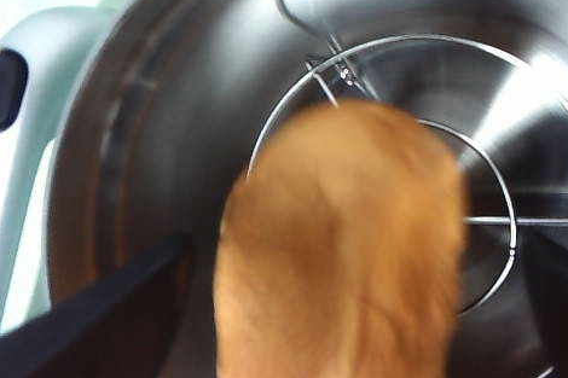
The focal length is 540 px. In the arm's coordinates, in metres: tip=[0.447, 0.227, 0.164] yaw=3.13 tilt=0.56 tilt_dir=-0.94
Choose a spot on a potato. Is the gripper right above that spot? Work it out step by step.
Potato: at (336, 259)
Going straight down, the gripper lands at: (361, 248)
Offset right in the picture ≈ 0.000 m
Offset up in the picture ≈ 0.000 m
Picture right, in the arm's axes = (cos(yaw), sin(yaw)) = (cos(3.13), sin(3.13)) = (-1.000, 0.012)
Picture up, in the arm's axes = (-sin(yaw), cos(yaw)) = (-0.012, -1.000)
Move = offset right × picture right + offset up × picture up = 0.000 × (-1.000, 0.012) + 0.000 × (-0.012, -1.000) = (0.000, 0.000) m
Target = tip + move = (0.447, 0.227) + (0.000, 0.000) = (0.447, 0.227) m
Distance to move = √(0.000² + 0.000²) = 0.000 m
Lined up (within 0.02 m)? 0.000 < 0.02, so yes
